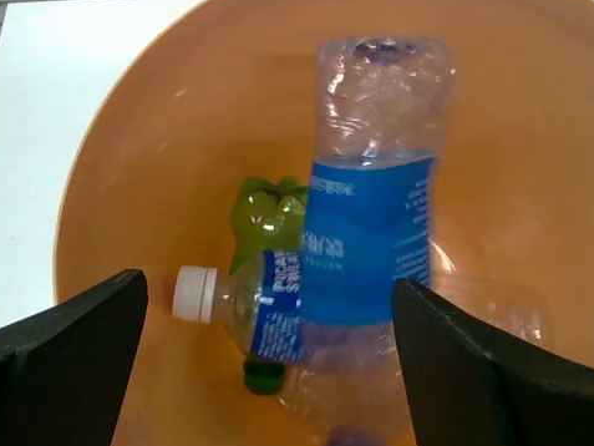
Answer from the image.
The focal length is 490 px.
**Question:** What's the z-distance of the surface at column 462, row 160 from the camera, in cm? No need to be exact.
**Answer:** About 29 cm.

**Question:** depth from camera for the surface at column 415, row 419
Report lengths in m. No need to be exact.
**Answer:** About 0.12 m.

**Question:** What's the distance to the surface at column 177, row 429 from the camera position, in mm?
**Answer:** About 191 mm.

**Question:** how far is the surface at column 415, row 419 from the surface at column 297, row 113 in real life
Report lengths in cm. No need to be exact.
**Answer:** About 20 cm.

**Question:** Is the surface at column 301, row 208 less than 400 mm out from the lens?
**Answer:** Yep.

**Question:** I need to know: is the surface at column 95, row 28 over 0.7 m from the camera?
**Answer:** Nope.

